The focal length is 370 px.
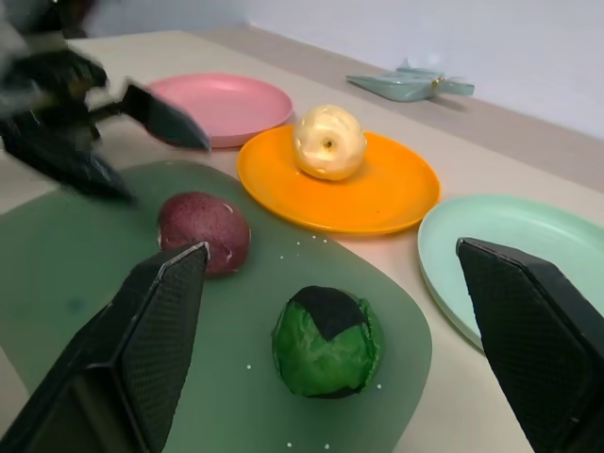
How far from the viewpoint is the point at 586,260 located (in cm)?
30.4

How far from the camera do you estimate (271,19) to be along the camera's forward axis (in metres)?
0.842

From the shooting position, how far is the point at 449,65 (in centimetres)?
64.5

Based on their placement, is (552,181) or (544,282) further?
(552,181)

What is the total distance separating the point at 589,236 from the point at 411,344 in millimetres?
209

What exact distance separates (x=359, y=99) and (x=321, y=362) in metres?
0.487

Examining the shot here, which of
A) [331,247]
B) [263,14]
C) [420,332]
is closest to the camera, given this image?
[420,332]

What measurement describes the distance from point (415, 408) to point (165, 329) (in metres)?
0.172

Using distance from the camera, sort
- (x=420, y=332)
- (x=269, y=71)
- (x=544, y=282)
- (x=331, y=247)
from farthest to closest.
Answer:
(x=269, y=71)
(x=331, y=247)
(x=420, y=332)
(x=544, y=282)

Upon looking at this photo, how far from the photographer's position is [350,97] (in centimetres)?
57.6

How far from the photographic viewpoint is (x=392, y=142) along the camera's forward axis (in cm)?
41.0

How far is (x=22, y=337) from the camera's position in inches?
8.22

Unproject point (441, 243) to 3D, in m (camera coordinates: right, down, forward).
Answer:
(0.113, 0.015, 0.295)

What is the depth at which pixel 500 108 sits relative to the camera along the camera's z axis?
61.2cm

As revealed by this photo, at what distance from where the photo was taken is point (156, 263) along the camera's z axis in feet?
0.246

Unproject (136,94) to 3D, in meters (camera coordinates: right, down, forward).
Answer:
(-0.114, -0.091, 0.261)

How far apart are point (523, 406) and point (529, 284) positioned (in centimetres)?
2.5

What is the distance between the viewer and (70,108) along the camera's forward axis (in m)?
0.234

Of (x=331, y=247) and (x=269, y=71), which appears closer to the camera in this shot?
(x=331, y=247)

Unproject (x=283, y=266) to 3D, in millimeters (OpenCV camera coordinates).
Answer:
(-11, 30, 271)

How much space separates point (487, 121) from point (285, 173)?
1.204 feet

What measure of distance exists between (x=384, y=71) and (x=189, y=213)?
1.974 ft

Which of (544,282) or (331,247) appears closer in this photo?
(544,282)
